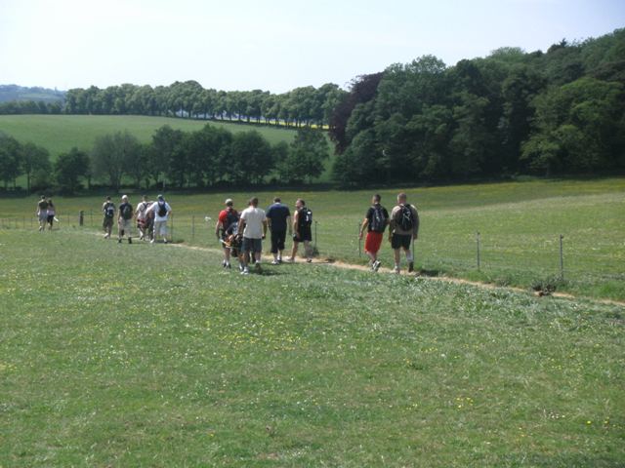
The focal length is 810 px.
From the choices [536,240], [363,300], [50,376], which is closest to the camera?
[50,376]

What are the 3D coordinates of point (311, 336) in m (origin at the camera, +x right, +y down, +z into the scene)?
(-0.03, 1.76, 13.84)

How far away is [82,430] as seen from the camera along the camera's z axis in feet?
29.8

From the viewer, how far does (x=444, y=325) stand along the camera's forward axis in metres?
14.9

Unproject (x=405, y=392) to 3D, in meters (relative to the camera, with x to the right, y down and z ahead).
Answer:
(1.21, 2.06, 10.50)

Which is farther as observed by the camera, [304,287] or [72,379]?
[304,287]

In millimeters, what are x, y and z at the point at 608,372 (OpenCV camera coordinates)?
(4209, 1976, 11508)

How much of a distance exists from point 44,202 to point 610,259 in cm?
3438

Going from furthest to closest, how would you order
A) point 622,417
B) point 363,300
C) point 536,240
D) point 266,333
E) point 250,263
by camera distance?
point 536,240, point 250,263, point 363,300, point 266,333, point 622,417

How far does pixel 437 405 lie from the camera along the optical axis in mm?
9977

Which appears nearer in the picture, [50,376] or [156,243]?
[50,376]

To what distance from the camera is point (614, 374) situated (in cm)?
1142

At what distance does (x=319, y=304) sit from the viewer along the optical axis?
55.5 feet

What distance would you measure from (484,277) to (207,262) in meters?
9.27

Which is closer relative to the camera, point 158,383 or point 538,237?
point 158,383

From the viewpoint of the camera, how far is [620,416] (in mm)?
9578

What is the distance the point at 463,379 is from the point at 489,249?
67.0 ft

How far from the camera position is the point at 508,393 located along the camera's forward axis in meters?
10.5

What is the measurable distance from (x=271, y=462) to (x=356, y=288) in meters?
11.5

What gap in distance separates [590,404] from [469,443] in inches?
88.6

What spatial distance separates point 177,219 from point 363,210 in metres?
19.0

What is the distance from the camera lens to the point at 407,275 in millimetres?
22906

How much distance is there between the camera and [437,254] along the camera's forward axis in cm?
2911
